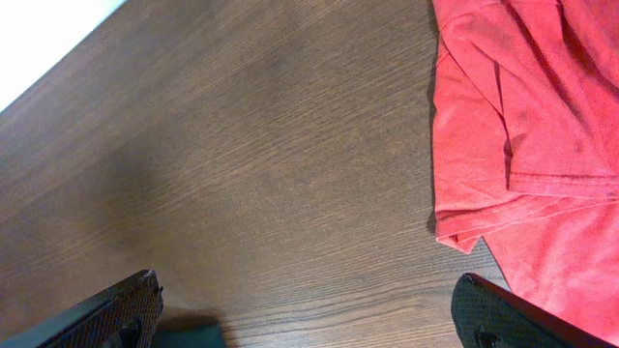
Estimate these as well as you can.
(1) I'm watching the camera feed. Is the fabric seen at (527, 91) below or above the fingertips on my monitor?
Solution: above
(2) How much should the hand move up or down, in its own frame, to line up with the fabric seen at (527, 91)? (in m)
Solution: 0.031 m up
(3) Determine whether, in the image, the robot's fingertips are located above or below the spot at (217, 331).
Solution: above
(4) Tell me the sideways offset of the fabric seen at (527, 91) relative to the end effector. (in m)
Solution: 0.160 m to the right
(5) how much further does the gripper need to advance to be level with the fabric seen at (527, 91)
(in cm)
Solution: around 16.1 cm
